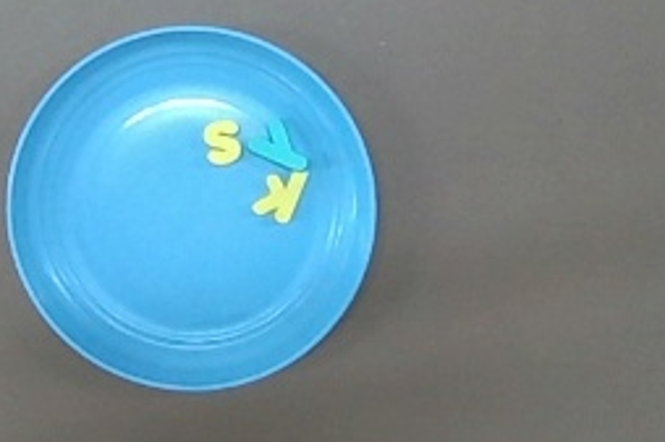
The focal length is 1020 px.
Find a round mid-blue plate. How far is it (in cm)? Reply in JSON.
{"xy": [189, 184], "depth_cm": 55.9}
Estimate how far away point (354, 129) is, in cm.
53.2
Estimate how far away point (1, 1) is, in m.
0.556
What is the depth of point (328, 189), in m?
0.552
